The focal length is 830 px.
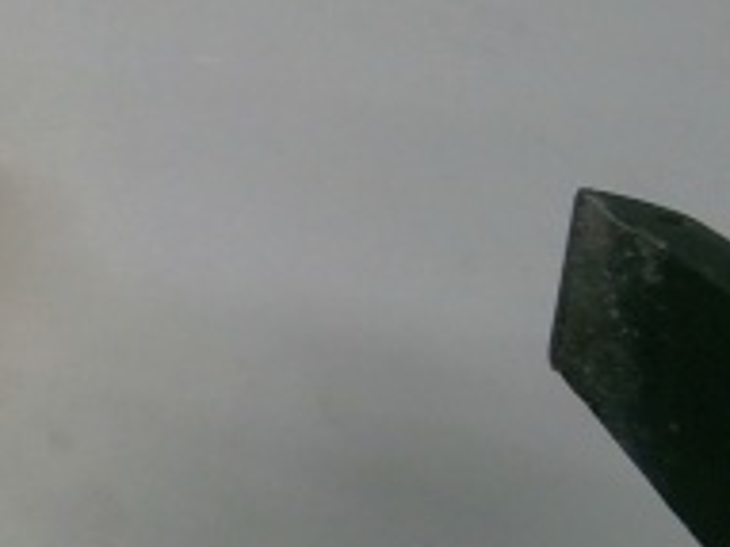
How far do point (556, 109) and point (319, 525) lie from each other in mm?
136

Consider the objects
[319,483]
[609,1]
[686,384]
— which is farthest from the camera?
[609,1]

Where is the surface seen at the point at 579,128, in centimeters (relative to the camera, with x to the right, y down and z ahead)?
(5.8, -4.1, 24.5)

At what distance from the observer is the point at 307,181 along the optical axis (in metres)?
0.23

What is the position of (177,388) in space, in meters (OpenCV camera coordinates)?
(-0.046, 0.028, 0.200)

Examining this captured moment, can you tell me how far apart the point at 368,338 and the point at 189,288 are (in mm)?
48

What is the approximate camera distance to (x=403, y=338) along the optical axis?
20.8 cm

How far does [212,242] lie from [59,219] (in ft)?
0.15

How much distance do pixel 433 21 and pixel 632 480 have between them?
0.494ft

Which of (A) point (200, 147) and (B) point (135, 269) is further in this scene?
(A) point (200, 147)

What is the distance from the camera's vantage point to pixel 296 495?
187mm

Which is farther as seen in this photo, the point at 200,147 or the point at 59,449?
the point at 200,147

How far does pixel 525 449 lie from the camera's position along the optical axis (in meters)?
0.19

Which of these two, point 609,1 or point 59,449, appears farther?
point 609,1

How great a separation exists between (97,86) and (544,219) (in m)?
0.14

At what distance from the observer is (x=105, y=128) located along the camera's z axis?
0.811ft

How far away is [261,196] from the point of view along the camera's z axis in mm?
232

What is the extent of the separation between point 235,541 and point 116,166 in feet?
0.38

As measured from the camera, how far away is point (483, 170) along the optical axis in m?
0.24

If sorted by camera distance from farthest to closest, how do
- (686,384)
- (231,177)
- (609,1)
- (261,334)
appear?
1. (609,1)
2. (231,177)
3. (261,334)
4. (686,384)

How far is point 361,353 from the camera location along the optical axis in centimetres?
20.6

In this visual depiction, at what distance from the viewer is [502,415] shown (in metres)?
0.20

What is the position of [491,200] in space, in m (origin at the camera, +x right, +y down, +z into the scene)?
(0.032, -0.020, 0.230)
